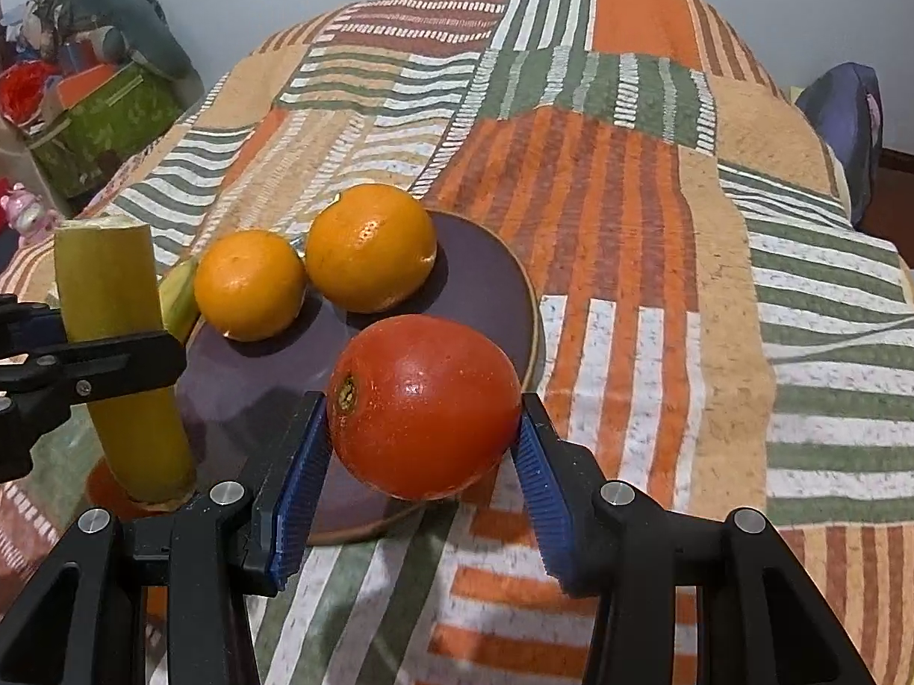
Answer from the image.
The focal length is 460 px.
For a 6.2 cm opening, is the red tomato at (424, 400) narrow enough?
(A) Yes
(B) No
A
The dark round plate and the red tomato at (424, 400): which of them is farther from the lens?
(A) the dark round plate
(B) the red tomato
A
Kindly provide the distance between the red tomato at (424, 400) and the dark round plate at (237, 393).
(A) 17.2 cm
(B) 43.8 cm
(C) 27.4 cm
A
